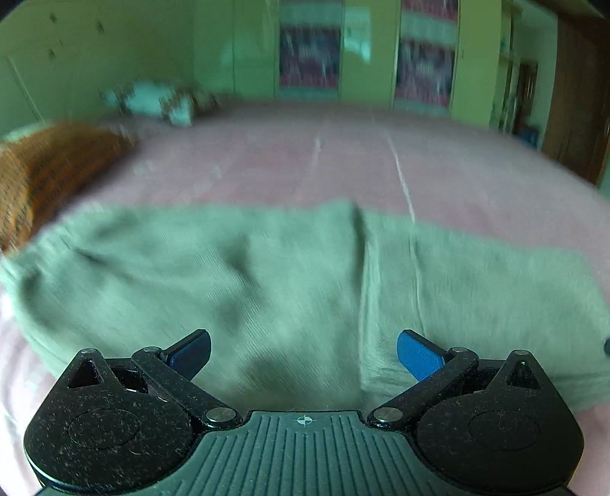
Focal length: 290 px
- viewer distance to the point at (202, 335) (cm): 12
- camera-to-green pants located at (267, 282) distance (cm): 21
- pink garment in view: N
- the point at (519, 128) depth (from camera) (cm): 376
- pixel of the wide bed: (343, 160)
